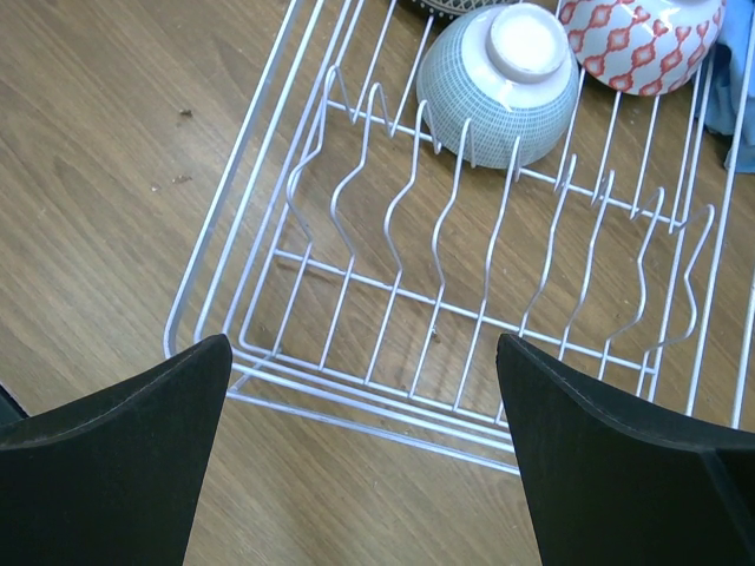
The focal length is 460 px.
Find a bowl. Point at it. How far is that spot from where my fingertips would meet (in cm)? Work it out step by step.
Where the fingertips would meet: pixel (361, 346), depth ≈ 14.9 cm
Bowl: pixel (499, 70), depth ≈ 27.5 cm
Ahead = object depth − fingertip depth = 27.5 − 14.9 = 12.6 cm
Right of the fingertips ≈ 7.7 cm
Down from the fingertips ≈ -14.9 cm
Total distance = √(ahead² + right² + down²) = √(12.6² + 7.7² + (-14.9)²) = 21.0 cm
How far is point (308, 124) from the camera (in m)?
0.329
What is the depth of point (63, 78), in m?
0.307
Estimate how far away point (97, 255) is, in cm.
29.5
